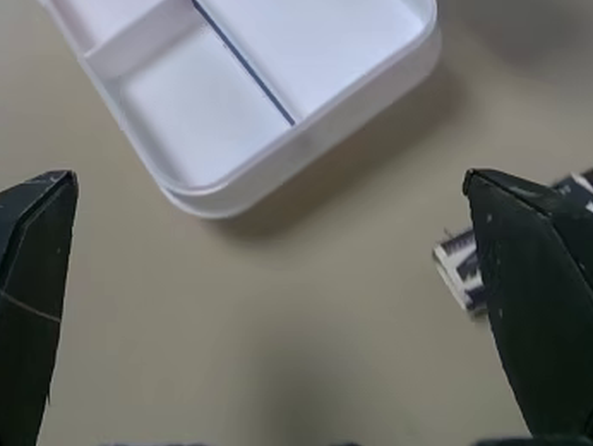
Is the gap between the camera and the spot at (398, 180) smaller than 7 centimetres? Yes or no? Answer: No
Is the gap between the camera and the spot at (540, 168) smaller than 8 centimetres? Yes or no? Answer: No
Is the gap between the camera and the spot at (76, 390) smaller than 9 centimetres? Yes or no? Answer: No
Is the gap between the camera and the spot at (482, 436) smaller than 10 centimetres? Yes or no? Answer: No
Is the gap between the camera and the spot at (374, 18) smaller than 40 centimetres? Yes or no? Answer: Yes
